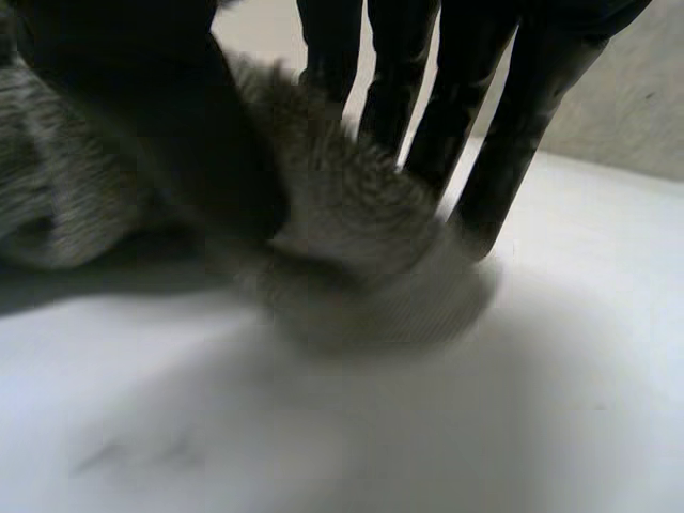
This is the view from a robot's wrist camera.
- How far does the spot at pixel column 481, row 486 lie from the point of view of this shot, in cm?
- 14.4 cm, roughly.
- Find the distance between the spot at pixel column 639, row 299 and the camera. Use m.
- Its depth is about 0.246 m.
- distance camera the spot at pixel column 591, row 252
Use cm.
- 29.7 cm or so.
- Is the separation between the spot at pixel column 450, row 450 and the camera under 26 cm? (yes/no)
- Yes
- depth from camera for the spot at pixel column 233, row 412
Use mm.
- Approximately 157 mm.
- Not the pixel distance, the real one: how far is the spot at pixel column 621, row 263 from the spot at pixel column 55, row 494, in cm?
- approx 32.6 cm
